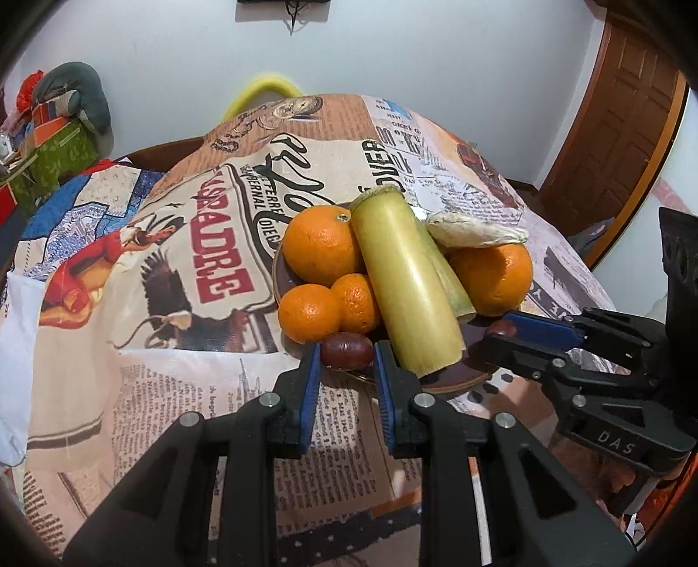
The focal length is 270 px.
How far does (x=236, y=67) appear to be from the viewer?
85.0 centimetres

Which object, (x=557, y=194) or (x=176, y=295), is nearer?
(x=176, y=295)

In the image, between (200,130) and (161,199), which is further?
(200,130)

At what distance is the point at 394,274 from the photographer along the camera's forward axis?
135mm

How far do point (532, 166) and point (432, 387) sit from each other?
235.8cm

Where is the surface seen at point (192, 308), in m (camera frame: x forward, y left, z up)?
(0.147, 0.099, -0.017)

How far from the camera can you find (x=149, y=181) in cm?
56.3

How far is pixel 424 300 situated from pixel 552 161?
2.353 m

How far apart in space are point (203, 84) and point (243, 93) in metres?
0.213

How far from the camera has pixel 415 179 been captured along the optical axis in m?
0.368

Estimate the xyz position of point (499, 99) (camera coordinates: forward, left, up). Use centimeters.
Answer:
(120.5, -94.3, 114.6)

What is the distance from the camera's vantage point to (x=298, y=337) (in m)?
0.128

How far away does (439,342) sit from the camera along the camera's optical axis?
12.1 cm

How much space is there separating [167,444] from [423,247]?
144 millimetres

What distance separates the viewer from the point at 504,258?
0.157m

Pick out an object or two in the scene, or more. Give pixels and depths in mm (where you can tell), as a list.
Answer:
- wooden door [611, 109]
- dark red jujube [347, 348]: 120 mm
- brown plate [458, 376]: 141 mm
- newspaper-print cloth [210, 244]: 192 mm

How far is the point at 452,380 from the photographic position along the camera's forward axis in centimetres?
13.8

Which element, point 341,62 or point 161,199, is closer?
point 161,199
